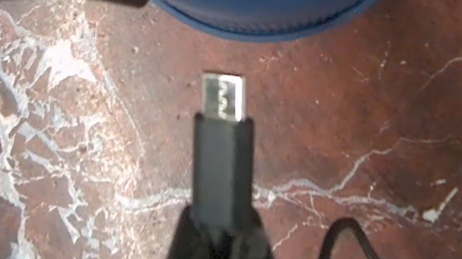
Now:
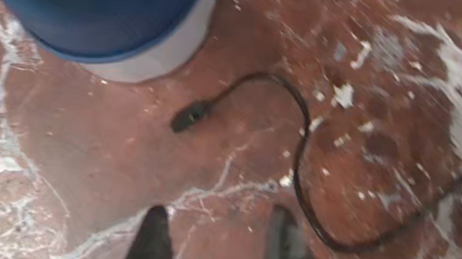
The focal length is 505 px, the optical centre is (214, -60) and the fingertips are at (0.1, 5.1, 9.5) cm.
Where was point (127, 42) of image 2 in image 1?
[270, 28]
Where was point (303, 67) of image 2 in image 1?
out of view
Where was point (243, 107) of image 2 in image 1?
[394, 100]
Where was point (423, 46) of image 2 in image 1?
out of view
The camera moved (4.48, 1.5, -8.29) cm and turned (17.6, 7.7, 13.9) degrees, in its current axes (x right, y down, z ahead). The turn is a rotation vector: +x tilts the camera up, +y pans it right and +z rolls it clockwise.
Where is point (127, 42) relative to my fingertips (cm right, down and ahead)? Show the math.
Match in image 1: (270, 28)
Lens distortion: small
With the camera's turn undone = (270, 28) rotated by (-17.6, -7.7, -13.9) degrees = (246, 190)
Disparity in y = 190 - 42 = 148 px
Pixels from centre = 190 - (-60) = 250 px
Depth = (focal length × move down - pixels from centre × move ahead) / disparity = (505 × 1.5 - 250 × (-8.29)) / 148 = (757.5 - (-2072.5)) / 148 = 2830 / 148 = 19.1 cm
Right of the camera ≈ -3.3 cm
Down from the camera ≈ 3.6 cm
From the fingertips = (right, down, depth) - fingertips = (-3.3, 3.6, 19.1) - (0.1, 5.1, 9.5) = (-3.4, -1.5, 9.6) cm
Would closing now pinch that exact spot? no
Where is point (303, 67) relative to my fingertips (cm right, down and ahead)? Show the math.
Match in image 1: out of view, so can't triangulate
Depth ≈ 25.4 cm
Right of the camera ≈ 4.5 cm
Down from the camera ≈ 6.0 cm
From the fingertips = (right, down, depth) - fingertips = (4.5, 6.0, 25.4) - (0.1, 5.1, 9.5) = (4.4, 0.9, 15.9) cm
Would closing now pinch that exact spot? no
